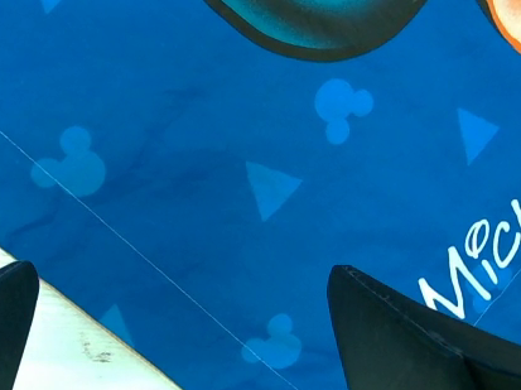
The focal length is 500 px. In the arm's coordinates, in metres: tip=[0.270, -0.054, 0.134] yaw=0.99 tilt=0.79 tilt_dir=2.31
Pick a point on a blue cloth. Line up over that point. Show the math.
Blue cloth: pixel (184, 174)
Going straight down, the gripper lands at: (136, 221)
Offset right in the picture ≈ 0.026 m
Offset up in the picture ≈ 0.024 m
Picture right, in the arm's axes = (cos(yaw), sin(yaw)) = (cos(0.99), sin(0.99)) = (0.549, 0.836)
Picture up, in the arm's axes = (-sin(yaw), cos(yaw)) = (-0.836, 0.549)
Move = offset right × picture right + offset up × picture up = 0.026 × (0.549, 0.836) + 0.024 × (-0.836, 0.549) = (-0.006, 0.035) m
Target = tip + move = (0.270, -0.054) + (-0.006, 0.035) = (0.264, -0.019) m
Distance to move = √((-0.006)² + 0.035²) = 0.036 m
Already lined up (within 0.02 m)? 0.036 ≥ 0.02, so no
